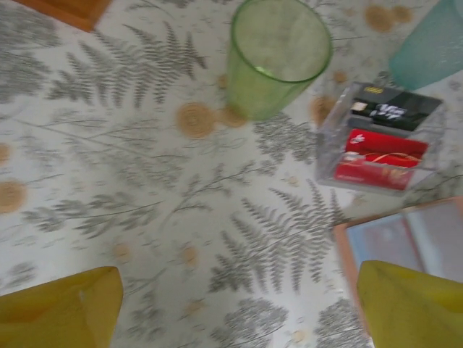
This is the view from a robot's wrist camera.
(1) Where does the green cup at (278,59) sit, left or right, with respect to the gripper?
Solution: right
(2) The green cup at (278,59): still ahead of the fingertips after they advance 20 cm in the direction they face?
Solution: yes
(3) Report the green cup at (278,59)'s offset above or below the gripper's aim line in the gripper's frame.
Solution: 5.2 cm up
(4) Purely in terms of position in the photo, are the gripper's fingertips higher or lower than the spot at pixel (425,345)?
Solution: higher
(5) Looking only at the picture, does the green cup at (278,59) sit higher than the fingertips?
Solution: yes
